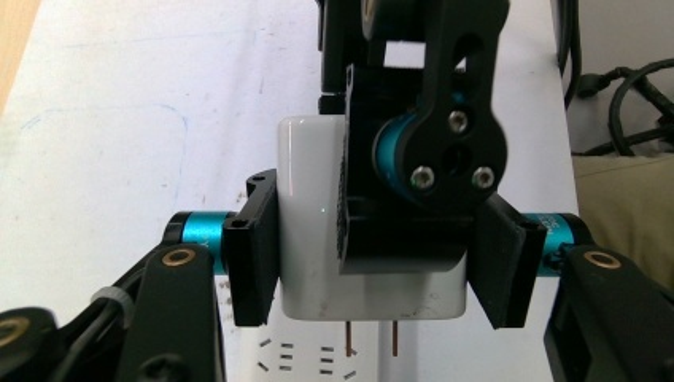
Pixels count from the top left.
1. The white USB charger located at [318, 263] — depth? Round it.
It's 3 inches away.
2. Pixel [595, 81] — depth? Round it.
It's 36 inches away.
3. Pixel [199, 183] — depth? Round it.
It's 11 inches away.
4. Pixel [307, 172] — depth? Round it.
It's 3 inches away.
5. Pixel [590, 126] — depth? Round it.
It's 37 inches away.
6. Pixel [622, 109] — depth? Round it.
It's 36 inches away.
